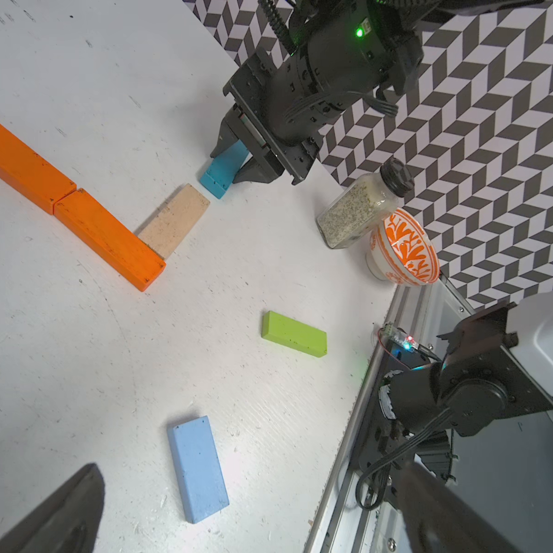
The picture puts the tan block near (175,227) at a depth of 29 cm.
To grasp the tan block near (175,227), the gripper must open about 3 cm.
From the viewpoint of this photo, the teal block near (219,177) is 34 cm away.
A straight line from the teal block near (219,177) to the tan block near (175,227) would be 9 cm long.
